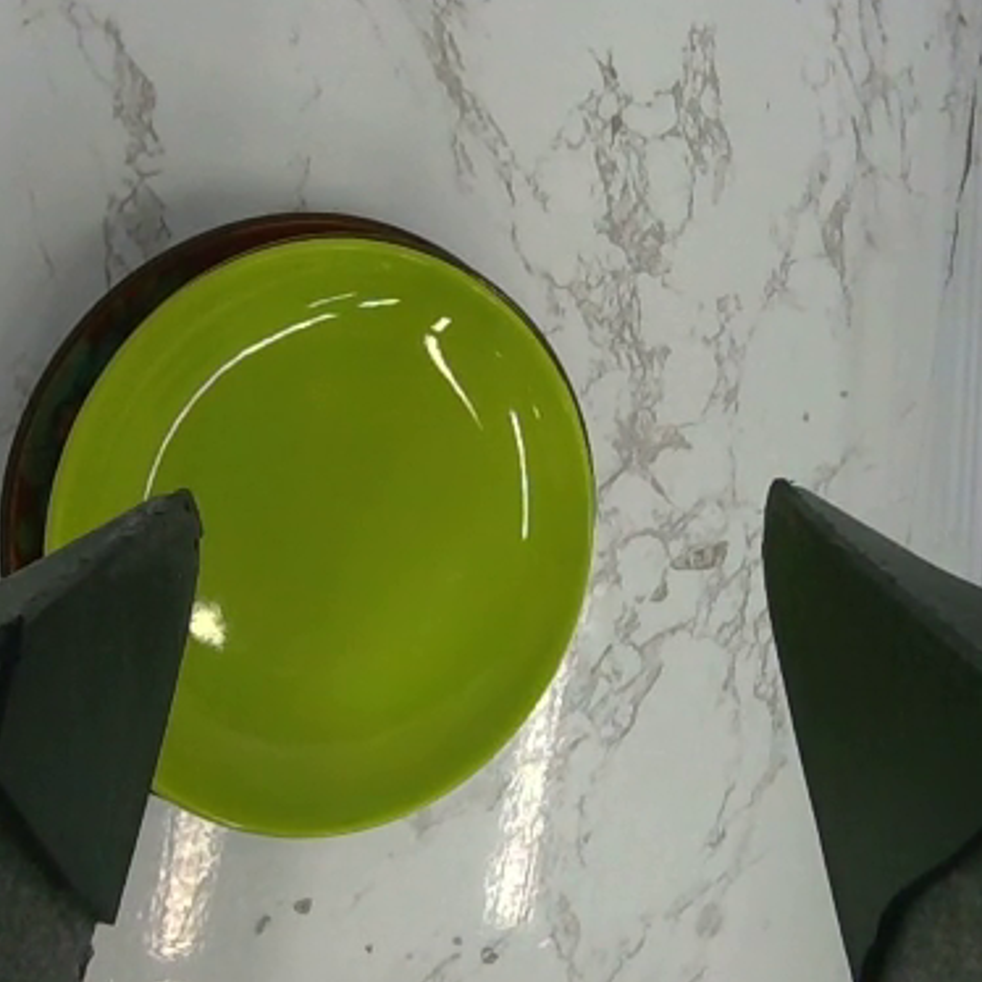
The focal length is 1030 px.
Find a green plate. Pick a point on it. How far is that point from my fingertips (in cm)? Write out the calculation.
Where the fingertips would meet: pixel (475, 513), depth ≈ 14.9 cm
Green plate: pixel (332, 510), depth ≈ 28.2 cm
Forward = object depth - fingertip depth = 28.2 - 14.9 = 13.3 cm
Right of the fingertips ≈ -4.1 cm
Down from the fingertips ≈ 1.6 cm
Distance = √(forward² + right² + down²) = √(13.3² + (-4.1)² + 1.6²) = 14.0 cm
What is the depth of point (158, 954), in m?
0.27
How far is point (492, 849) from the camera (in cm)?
32.4
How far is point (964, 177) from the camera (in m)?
0.44
